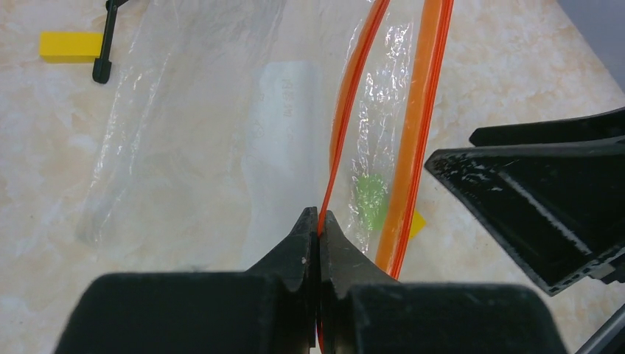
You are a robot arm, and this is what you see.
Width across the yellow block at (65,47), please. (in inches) Probably around 1.1 in.
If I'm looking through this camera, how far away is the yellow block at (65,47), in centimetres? Roughly 28.7 cm from the viewpoint.
